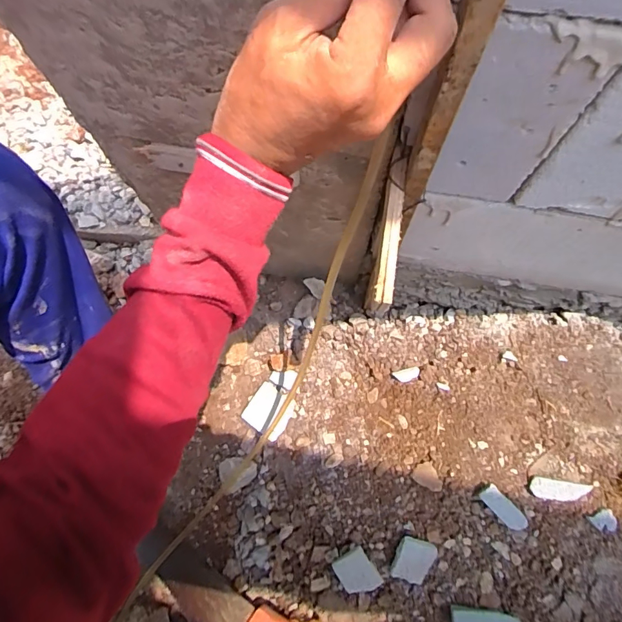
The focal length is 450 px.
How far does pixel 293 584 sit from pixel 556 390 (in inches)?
19.26

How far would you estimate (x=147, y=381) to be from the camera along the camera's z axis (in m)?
0.259

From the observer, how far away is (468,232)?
20.83 inches

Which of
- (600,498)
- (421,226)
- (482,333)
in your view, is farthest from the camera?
(482,333)

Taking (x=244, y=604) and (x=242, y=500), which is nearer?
(x=244, y=604)

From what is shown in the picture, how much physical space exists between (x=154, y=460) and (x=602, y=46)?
0.363 meters

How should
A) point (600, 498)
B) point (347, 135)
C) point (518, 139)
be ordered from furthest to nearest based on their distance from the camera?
point (600, 498) → point (518, 139) → point (347, 135)

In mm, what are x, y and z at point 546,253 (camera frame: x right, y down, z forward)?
(290, -70, 549)

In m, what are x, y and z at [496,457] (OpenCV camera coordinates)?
(0.266, 0.210, 0.639)

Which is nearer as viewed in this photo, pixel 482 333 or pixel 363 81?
pixel 363 81

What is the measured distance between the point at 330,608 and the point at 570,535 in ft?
1.123

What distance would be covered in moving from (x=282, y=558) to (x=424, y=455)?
0.268 metres

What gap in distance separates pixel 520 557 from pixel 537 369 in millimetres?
267

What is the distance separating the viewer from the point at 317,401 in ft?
2.454

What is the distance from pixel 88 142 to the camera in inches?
34.60

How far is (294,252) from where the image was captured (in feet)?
2.259

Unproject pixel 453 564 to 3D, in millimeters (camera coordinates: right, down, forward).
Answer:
(202, 359, 632)

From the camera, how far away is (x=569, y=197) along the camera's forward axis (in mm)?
421

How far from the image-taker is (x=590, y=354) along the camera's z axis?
692mm

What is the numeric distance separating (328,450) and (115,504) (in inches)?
19.42

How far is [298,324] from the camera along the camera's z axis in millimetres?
771

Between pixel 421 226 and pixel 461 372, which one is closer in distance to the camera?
pixel 421 226

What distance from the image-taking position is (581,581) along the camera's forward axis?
0.582m
